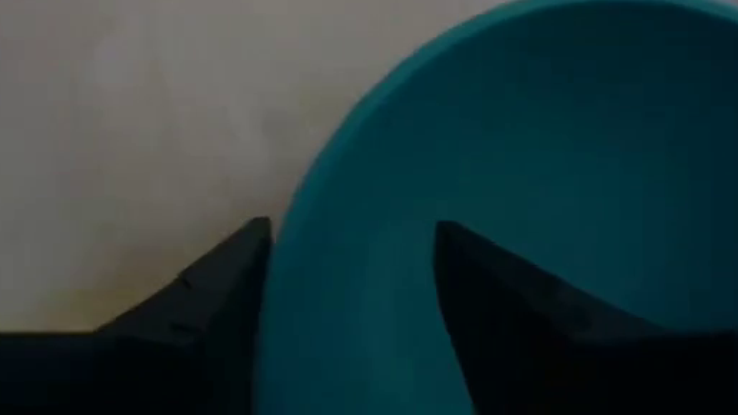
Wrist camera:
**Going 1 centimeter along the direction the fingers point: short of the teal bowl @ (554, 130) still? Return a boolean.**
true

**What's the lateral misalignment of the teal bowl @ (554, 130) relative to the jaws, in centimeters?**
6.0 centimeters right

